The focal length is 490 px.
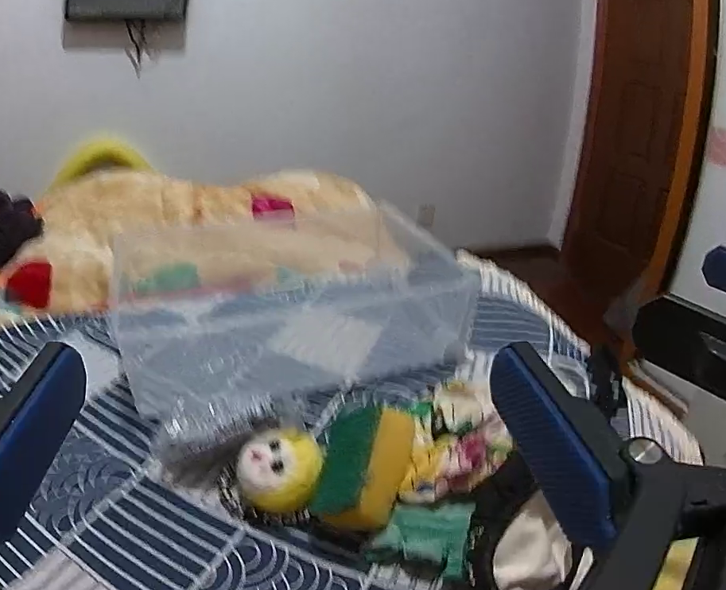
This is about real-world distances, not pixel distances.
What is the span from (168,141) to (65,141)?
36.0 centimetres

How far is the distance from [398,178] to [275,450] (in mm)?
1804

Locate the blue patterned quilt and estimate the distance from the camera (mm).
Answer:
(144, 554), 217 mm

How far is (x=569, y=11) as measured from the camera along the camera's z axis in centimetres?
198.4

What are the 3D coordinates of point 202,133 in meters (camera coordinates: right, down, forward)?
(-0.540, -0.540, 1.528)

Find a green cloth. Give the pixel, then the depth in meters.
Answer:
(421, 542), 0.225 meters

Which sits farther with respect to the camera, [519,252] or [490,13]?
[519,252]

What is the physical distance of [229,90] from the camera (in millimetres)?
1497

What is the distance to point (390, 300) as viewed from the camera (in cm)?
32.8

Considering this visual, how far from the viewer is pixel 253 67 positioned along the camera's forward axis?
149.5 centimetres

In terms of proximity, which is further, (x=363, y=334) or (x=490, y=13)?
(x=490, y=13)

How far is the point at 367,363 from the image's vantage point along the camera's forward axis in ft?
1.167

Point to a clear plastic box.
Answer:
(289, 312)

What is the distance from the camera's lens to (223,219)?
84.1cm

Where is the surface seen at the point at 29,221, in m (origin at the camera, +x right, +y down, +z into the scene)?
(-0.543, -0.103, 0.663)

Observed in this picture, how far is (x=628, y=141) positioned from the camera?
197.8 centimetres

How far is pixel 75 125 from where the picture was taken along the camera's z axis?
1318mm

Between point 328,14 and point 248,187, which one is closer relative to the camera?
point 248,187

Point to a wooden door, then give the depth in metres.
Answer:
(638,75), 1.842 metres

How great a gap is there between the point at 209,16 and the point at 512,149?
1480 mm

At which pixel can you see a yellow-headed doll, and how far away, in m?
(277, 468), 0.245 m

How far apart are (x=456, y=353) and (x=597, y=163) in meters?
2.204

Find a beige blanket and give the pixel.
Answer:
(195,211)
